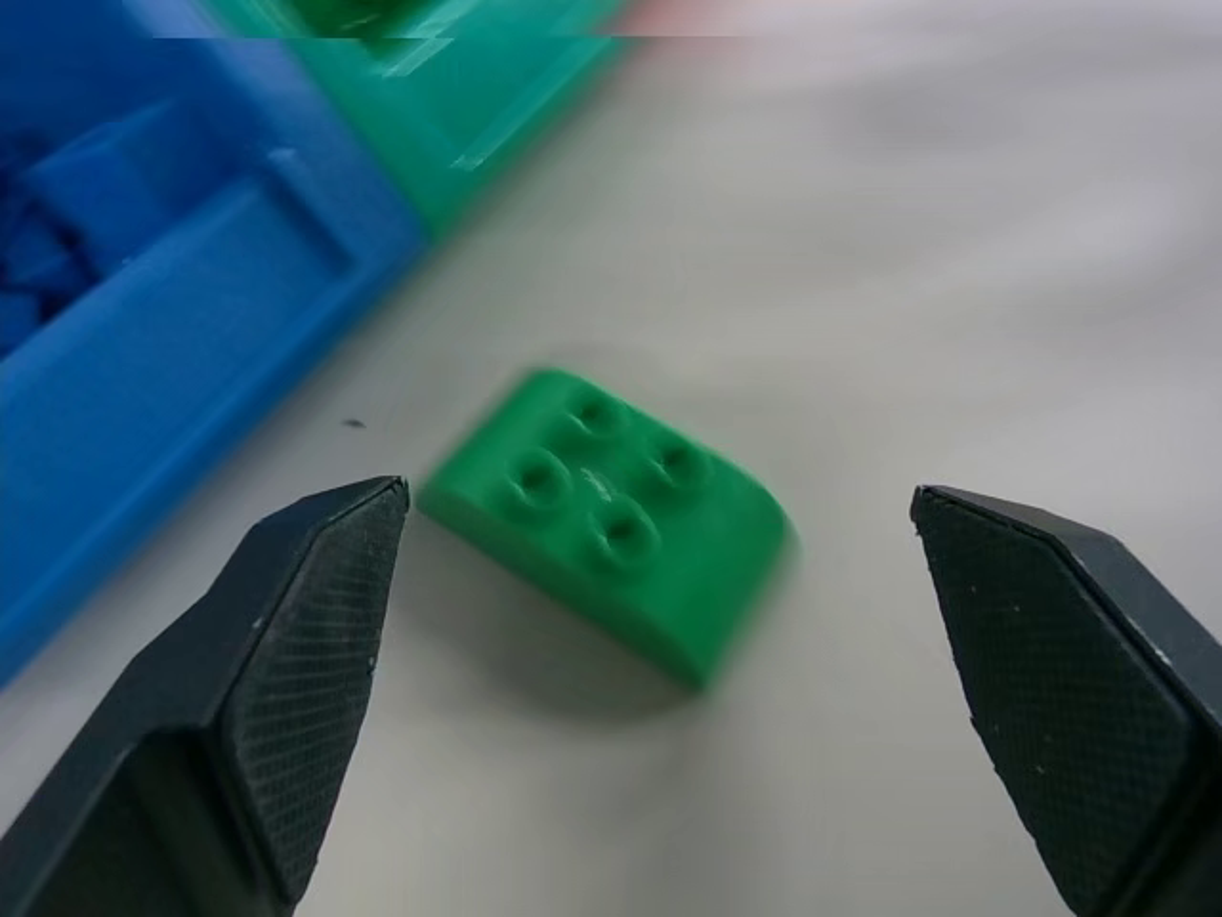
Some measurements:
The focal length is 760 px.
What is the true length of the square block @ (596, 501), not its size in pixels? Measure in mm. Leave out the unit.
58

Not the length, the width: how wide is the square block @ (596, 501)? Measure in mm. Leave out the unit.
36

